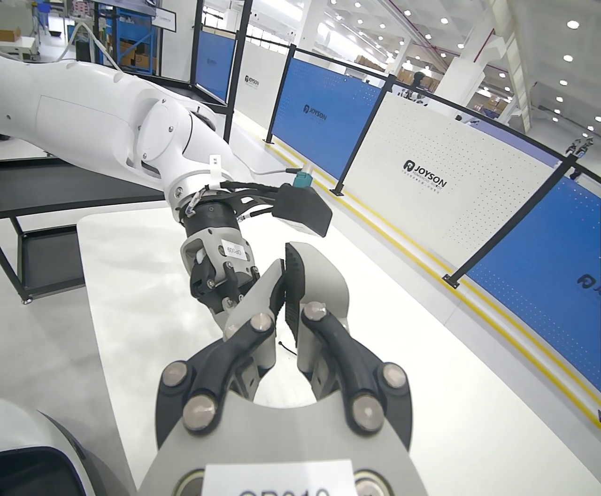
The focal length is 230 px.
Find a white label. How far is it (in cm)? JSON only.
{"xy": [332, 477], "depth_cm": 4.7}
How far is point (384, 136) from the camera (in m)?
1.815
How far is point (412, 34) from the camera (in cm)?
407.9
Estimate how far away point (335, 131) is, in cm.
209.9
